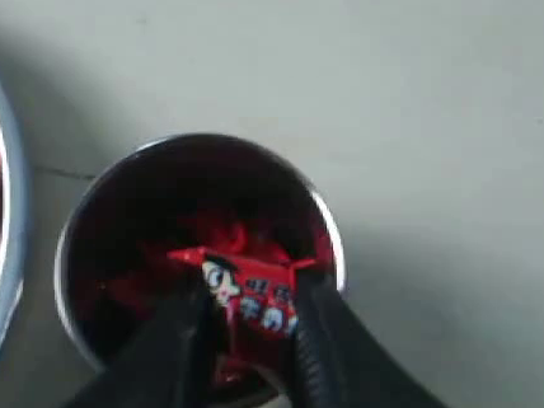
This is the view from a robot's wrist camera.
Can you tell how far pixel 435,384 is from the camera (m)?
0.219 meters
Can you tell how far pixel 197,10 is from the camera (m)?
0.263 meters
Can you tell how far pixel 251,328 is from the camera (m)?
0.097 meters
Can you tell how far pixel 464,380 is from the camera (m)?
0.220 meters
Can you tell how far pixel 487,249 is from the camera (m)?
0.236 meters
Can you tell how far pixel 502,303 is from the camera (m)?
0.230 meters
